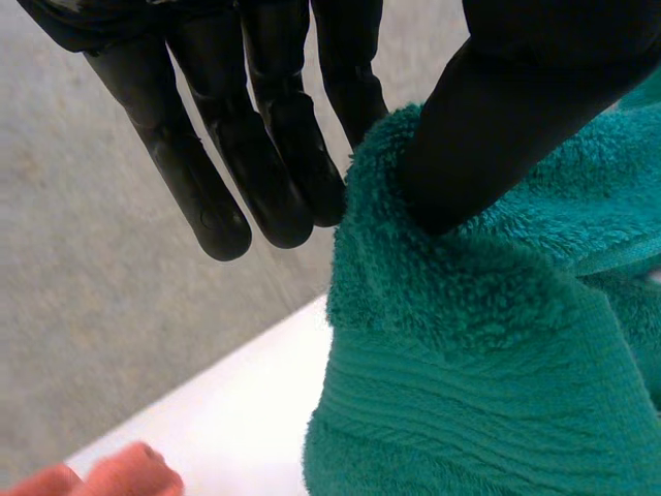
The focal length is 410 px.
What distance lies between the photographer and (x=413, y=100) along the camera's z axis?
86.8cm

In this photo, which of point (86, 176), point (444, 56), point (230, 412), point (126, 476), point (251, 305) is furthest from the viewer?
point (444, 56)

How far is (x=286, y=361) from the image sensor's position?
1.947 feet

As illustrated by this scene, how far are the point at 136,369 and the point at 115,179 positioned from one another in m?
0.304

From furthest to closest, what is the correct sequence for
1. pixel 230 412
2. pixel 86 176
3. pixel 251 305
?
pixel 251 305
pixel 86 176
pixel 230 412

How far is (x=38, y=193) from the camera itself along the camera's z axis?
1.901 ft

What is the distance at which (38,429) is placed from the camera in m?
0.596

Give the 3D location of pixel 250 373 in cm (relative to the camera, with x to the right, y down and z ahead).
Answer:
(-12.2, 18.4, 60.8)

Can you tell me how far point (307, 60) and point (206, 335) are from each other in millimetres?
531

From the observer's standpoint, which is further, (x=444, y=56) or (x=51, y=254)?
(x=444, y=56)

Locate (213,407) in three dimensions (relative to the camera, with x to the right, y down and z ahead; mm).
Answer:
(-164, 217, 560)

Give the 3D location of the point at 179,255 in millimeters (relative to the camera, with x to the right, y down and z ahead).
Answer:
(-253, 7, 671)

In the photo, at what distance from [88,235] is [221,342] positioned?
0.274m

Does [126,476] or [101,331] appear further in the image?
[101,331]

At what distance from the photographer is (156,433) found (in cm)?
56.5

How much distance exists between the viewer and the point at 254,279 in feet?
2.400

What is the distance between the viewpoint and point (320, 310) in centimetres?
71.6

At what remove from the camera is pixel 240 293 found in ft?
2.366

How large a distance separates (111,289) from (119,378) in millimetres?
143

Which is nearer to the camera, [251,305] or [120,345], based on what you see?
[120,345]

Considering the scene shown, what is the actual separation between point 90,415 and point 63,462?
0.074m

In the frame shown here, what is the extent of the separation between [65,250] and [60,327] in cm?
11.5

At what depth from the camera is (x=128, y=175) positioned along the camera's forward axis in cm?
63.0
